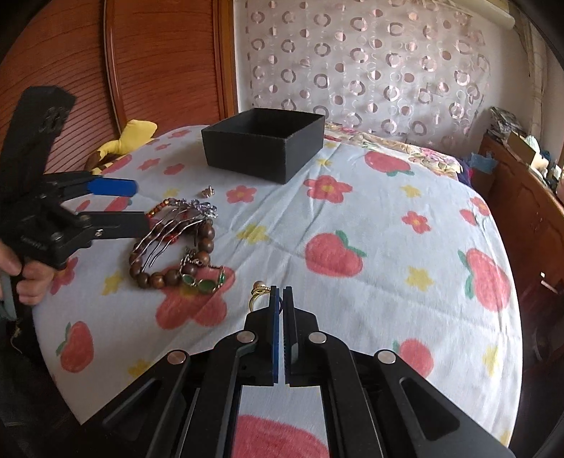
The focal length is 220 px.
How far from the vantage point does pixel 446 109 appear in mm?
1309

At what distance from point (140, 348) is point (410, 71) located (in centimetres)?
218.7

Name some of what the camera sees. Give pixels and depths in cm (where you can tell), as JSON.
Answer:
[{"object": "yellow soft toy", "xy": [128, 139], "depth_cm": 57.3}, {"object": "wooden headboard", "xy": [156, 58]}, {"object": "gold ring", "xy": [259, 292]}, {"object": "bedspread", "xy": [371, 219], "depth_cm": 20.8}]

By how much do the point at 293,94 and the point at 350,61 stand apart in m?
0.65

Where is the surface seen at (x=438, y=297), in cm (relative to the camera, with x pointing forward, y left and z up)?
(14.0, -12.7, -5.4)

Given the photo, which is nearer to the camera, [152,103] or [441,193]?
[441,193]

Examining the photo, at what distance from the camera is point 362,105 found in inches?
66.46

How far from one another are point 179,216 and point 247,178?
98 mm

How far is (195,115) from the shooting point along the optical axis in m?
1.07

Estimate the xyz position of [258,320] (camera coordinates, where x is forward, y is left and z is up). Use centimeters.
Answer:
(9.1, 1.0, -4.0)

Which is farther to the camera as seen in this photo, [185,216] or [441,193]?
[441,193]

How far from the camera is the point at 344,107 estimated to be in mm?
1772

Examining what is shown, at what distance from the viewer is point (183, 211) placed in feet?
0.69

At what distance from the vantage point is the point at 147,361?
108mm

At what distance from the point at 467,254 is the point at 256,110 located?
0.37 m

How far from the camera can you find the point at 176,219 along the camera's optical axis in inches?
8.20

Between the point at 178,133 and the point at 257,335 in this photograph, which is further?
the point at 178,133

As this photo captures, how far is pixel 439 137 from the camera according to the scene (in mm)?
1506
